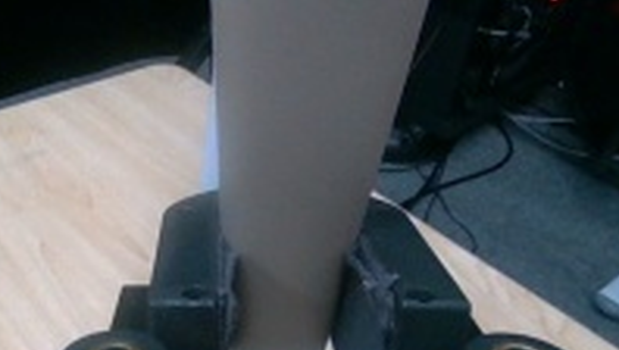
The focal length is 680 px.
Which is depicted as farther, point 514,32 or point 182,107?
point 514,32

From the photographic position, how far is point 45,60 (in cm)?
154.4

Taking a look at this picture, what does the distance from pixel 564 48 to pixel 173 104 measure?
1.664 meters

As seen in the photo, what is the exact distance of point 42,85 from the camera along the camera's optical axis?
1.565 m

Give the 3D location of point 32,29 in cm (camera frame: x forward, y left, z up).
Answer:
(147.8, 62.1, 32.8)

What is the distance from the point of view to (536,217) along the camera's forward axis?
1.658 metres

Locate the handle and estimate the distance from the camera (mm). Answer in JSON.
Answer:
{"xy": [317, 129], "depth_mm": 73}

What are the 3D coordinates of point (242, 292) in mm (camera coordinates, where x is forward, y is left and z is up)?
(90, 9, -16)

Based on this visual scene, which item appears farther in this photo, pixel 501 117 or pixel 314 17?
pixel 501 117

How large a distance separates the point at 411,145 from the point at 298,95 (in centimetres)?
169.3

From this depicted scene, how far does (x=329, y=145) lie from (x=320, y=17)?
0.015m

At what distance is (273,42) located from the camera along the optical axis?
0.222ft

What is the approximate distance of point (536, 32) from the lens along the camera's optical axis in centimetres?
189.6

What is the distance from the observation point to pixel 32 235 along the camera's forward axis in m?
0.452

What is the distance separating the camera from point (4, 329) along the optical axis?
1.254ft

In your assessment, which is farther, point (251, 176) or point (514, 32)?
point (514, 32)

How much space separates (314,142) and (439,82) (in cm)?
166.7

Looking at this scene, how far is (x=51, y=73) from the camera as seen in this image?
5.152ft
